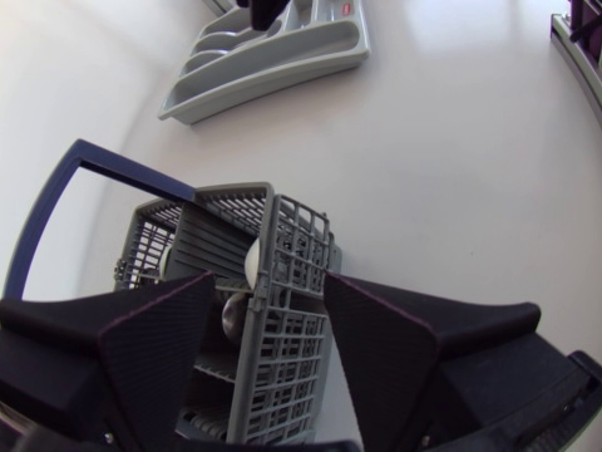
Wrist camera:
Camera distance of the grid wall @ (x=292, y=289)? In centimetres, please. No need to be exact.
16 centimetres.
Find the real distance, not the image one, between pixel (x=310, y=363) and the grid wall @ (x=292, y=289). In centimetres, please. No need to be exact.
Roughly 6 centimetres in a straight line.
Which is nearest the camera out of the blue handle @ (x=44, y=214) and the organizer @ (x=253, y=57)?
The blue handle, I think.
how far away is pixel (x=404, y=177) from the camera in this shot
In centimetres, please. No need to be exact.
The camera is 24 centimetres from pixel (x=404, y=177).
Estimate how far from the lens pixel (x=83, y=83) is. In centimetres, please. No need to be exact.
Maybe 50 centimetres.
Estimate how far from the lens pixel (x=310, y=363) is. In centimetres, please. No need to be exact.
Roughly 18 centimetres from the viewpoint.
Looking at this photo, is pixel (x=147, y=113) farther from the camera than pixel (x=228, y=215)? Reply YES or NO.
YES
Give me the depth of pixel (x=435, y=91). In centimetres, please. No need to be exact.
25 centimetres or so.
